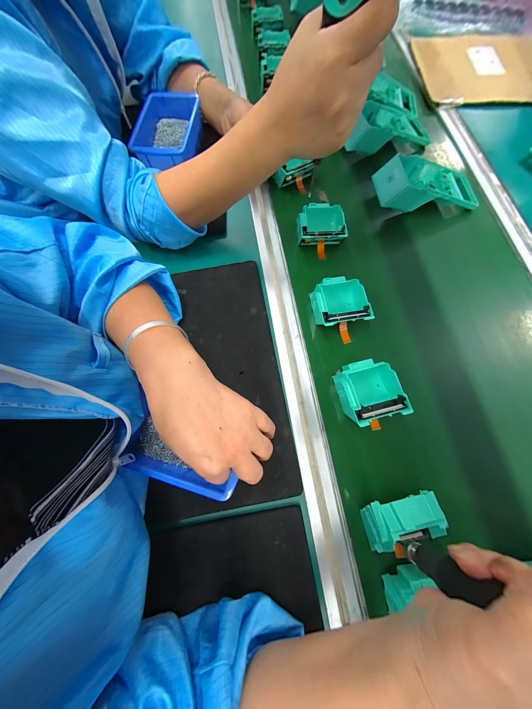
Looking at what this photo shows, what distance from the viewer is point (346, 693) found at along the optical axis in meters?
0.155

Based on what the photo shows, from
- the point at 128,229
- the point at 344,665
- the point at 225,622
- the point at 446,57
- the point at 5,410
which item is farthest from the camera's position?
the point at 446,57

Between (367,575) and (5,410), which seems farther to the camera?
(367,575)

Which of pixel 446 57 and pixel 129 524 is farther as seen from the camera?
pixel 446 57

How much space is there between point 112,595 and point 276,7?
1113 millimetres

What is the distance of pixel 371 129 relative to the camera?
0.419 metres

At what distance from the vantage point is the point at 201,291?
357 mm

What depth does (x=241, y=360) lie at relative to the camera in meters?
0.323

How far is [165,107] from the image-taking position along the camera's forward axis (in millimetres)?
425

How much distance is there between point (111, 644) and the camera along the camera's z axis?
17.1 cm

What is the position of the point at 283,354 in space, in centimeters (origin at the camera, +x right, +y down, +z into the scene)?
(2.6, 0.0, 33.0)

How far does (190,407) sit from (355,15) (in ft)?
1.085

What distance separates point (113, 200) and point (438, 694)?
1.790 ft

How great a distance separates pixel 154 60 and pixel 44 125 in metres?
0.338

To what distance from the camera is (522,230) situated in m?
0.413

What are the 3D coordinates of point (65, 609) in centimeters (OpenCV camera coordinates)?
(-13.2, 16.9, 14.9)

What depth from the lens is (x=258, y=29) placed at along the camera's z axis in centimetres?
55.7

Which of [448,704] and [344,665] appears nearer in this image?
[448,704]

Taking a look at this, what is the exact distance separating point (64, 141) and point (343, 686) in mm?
576

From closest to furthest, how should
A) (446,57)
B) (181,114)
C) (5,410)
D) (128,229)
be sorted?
(5,410) < (128,229) < (181,114) < (446,57)

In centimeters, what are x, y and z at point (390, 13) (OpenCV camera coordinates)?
(9.3, -25.4, 16.8)

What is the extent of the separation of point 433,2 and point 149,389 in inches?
47.34

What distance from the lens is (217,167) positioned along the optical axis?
283mm
